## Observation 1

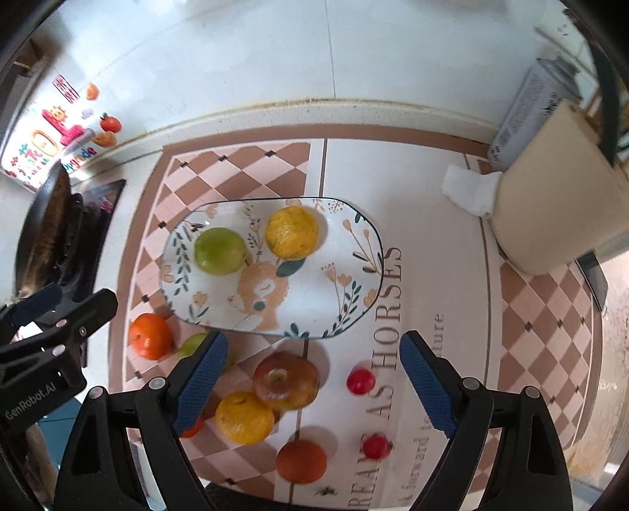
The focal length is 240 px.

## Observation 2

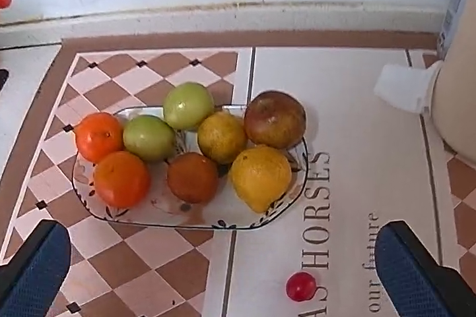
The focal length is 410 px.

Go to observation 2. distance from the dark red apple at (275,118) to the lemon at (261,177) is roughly 63 millimetres
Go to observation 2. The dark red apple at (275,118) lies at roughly 412 millimetres from the camera.
